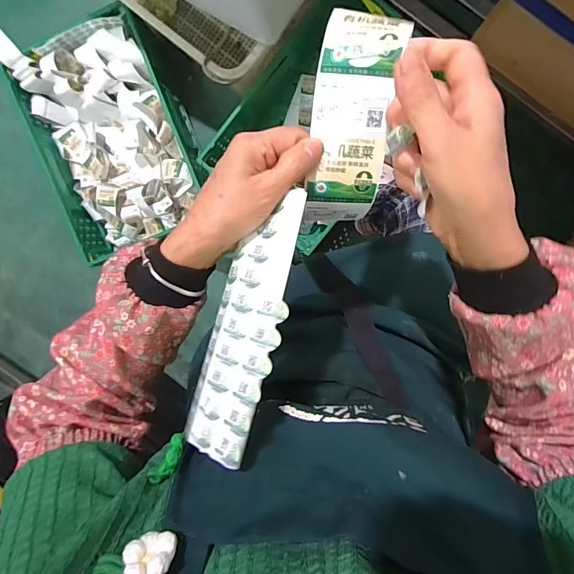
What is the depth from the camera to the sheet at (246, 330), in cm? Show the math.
Edges: (293, 188), (215, 462)
Actual size across the view: about 21.2 cm
Size in pixels = sqrt((293 - 215)^2 + (462 - 188)^2) = 285 px
Focal length: about 390 px
Distance = focal length * actual size / size in pixels = 390 * 21.2 / 285 = 29.0 cm
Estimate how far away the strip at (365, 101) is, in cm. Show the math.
Edges: (372, 14), (326, 220)
Actual size across the view: about 16.2 cm
Size in pixels = sqrt((372 - 326)^2 + (220 - 14)^2) = 211 px
Distance = focal length * actual size / size in pixels = 390 * 16.2 / 211 = 29.9 cm
